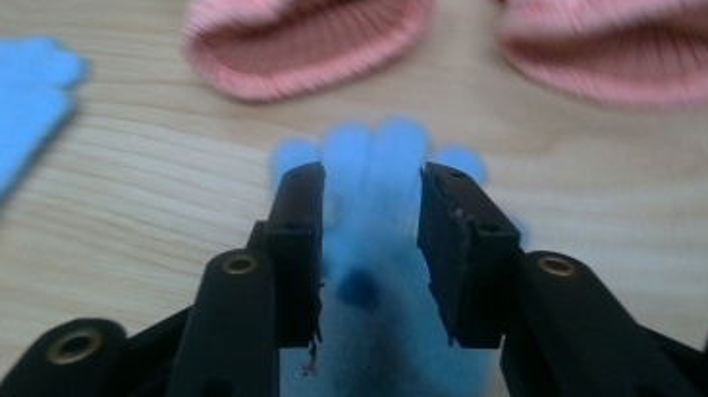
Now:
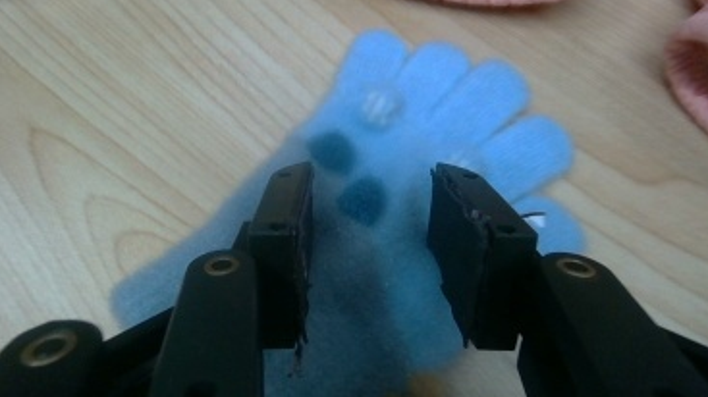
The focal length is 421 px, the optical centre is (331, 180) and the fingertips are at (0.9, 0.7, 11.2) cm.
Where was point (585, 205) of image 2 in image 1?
[512, 193]
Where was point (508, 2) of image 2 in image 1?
[369, 66]
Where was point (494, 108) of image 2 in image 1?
[408, 158]
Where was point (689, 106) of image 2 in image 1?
[536, 77]
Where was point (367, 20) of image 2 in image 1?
[270, 134]
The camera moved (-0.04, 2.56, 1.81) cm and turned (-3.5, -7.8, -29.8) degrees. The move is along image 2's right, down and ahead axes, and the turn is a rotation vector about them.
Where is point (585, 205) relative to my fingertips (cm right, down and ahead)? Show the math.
Match in image 1: (512, 193)
Lens distortion: small
Without the rotation = (512, 193) rotated by (3.5, 7.8, 29.8) degrees = (554, 277)
Parallax in y = 277 - 205 = 72 px
Pixels from centre = 277 - 180 = 97 px
Depth = (focal length · move down - pixels from centre · move ahead) / parallax = (421 · 2.56 - 97 · 1.81) / 72 = (1077.76 - 175.57) / 72 = 902.19 / 72 = 12.5 cm
Right of the camera = (x - centre x) · depth / focal length = (585 - 331) · 12.5 / 421 = 7.5 cm
Down from the camera = (y - centre y) · depth / focal length = (205 - 180) · 12.5 / 421 = 0.7 cm
Offset = (right, down, depth) - fingertips = (7.5, 0.7, 12.5) - (0.9, 0.7, 11.2) = (6.6, 0.0, 1.3) cm
Between the fingers? no
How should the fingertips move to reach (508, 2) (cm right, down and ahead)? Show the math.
Match in image 1: (369, 66)
Lens distortion: small
Without the rotation = (369, 66) rotated by (3.5, 7.8, 29.8) degrees = (488, 86)
Parallax in y = 86 - 2 = 84 px
Pixels from centre = 86 - 180 = -94 px
Depth = (focal length · move down - pixels from centre · move ahead) / parallax = (421 · 2.56 - (-94) · 1.81) / 84 = (1077.76 - (-170.14)) / 84 = 1247.9 / 84 = 14.9 cm
Right of the camera = (x - centre x) · depth / focal length = (508 - 331) · 14.9 / 421 = 6.3 cm
Down from the camera = (y - centre y) · depth / focal length = (2 - 180) · 14.9 / 421 = -6.3 cm
Offset = (right, down, depth) - fingertips = (6.3, -6.3, 14.9) - (0.9, 0.7, 11.2) = (5.4, -7.0, 3.7) cm
Between the fingers? no
